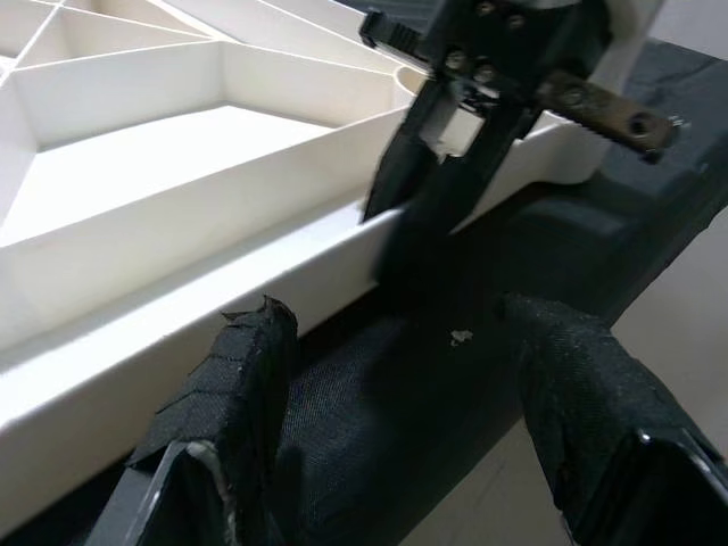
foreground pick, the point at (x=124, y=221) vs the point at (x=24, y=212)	The point at (x=124, y=221)
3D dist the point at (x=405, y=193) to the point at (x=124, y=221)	93 mm
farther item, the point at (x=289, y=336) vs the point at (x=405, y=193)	The point at (x=405, y=193)
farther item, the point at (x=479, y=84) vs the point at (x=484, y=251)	The point at (x=484, y=251)
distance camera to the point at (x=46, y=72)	213 mm
